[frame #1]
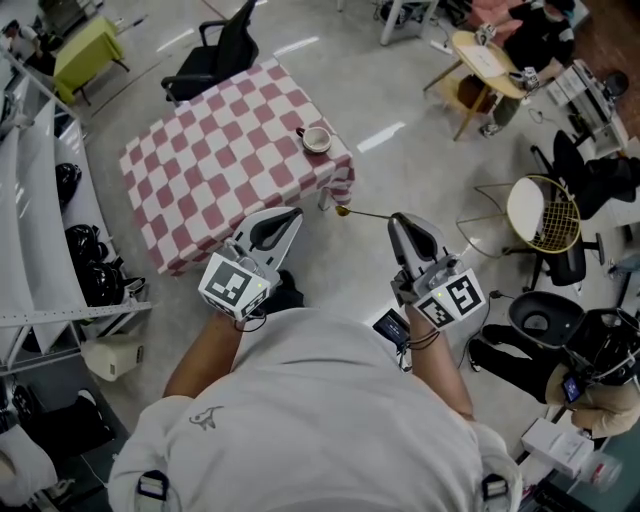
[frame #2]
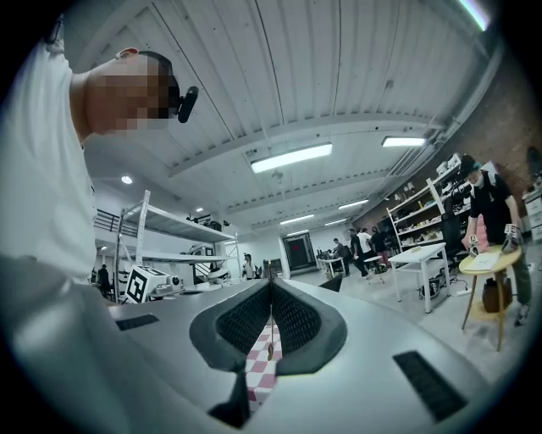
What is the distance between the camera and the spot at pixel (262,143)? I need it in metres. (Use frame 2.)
1.58 m, roughly.
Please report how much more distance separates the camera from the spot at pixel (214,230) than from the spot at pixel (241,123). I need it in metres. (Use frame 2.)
By about 0.56 m.
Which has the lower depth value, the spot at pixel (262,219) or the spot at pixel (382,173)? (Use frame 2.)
The spot at pixel (382,173) is nearer.
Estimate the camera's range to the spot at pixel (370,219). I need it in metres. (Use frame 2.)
It's roughly 4.84 m from the lens.
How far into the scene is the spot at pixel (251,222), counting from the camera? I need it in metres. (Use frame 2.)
Looks like 4.86 m.
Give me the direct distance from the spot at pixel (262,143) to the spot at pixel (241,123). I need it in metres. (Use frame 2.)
0.38 m or so.
